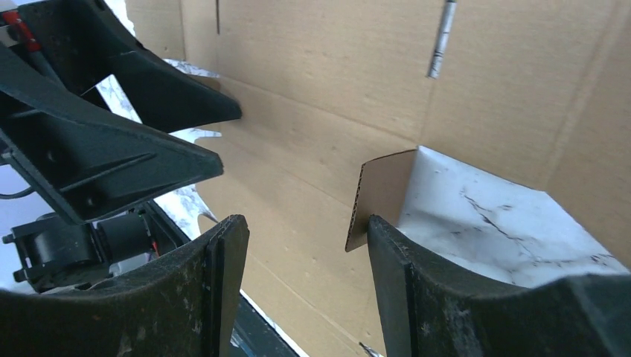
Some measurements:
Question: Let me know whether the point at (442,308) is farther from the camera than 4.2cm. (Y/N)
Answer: Y.

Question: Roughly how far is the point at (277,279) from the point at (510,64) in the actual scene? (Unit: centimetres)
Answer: 22.0cm.

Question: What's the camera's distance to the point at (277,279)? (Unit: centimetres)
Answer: 26.7cm.

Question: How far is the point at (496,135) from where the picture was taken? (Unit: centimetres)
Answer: 12.8cm.

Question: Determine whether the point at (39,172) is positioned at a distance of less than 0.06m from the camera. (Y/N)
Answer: N.

